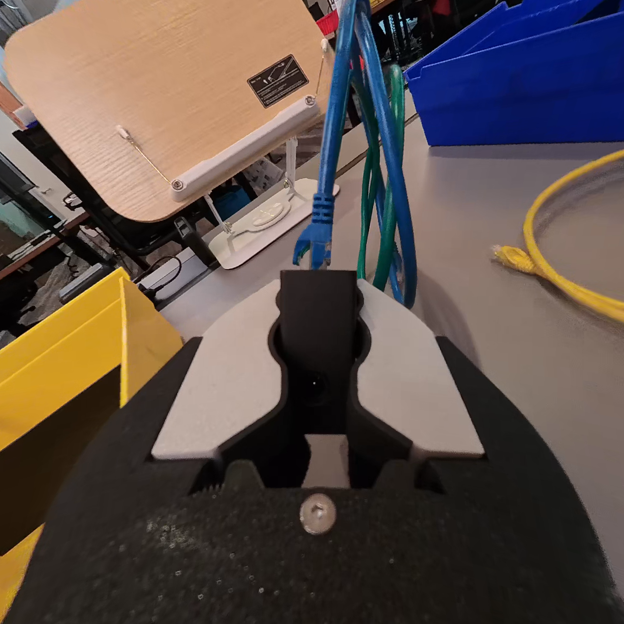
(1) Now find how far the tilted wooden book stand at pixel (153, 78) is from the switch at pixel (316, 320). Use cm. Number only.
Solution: 42.1
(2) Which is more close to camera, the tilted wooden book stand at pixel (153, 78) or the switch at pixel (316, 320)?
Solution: switch
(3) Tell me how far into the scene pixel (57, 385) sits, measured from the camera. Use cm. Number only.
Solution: 34.3
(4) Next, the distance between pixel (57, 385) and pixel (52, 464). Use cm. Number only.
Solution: 13.4
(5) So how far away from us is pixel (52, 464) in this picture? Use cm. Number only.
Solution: 24.2
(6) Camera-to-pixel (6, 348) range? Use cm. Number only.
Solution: 31.3
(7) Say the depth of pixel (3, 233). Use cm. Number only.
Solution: 429.3
